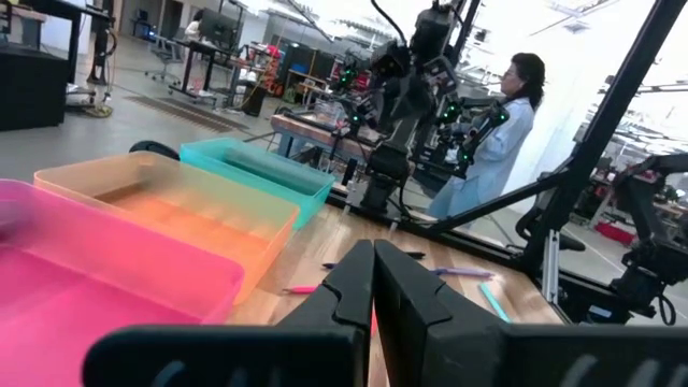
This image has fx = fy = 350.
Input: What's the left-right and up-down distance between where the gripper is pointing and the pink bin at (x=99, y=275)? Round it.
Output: left by 25 cm, then down by 13 cm
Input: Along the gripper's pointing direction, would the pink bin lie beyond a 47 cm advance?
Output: no
